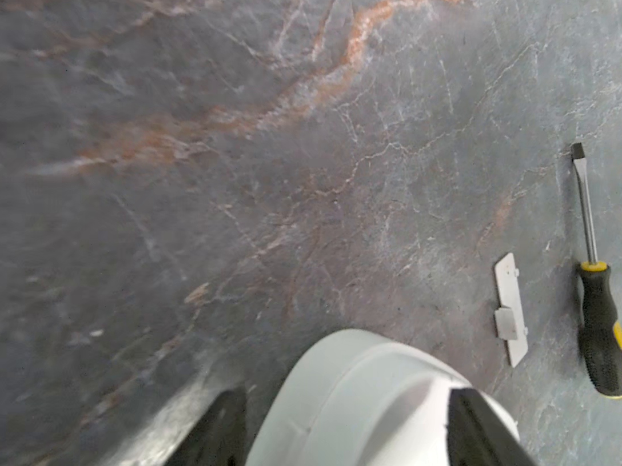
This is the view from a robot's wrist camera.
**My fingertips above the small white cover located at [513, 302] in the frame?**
No.

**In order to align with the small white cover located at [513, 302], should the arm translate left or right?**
right

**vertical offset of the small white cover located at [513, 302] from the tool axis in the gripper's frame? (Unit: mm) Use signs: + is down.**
48

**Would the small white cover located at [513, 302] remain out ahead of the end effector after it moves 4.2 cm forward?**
Yes.

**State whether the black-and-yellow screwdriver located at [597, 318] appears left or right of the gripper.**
right

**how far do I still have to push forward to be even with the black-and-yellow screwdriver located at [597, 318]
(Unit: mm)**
122

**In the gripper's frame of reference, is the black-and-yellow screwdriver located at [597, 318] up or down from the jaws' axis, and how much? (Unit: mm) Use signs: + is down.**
85

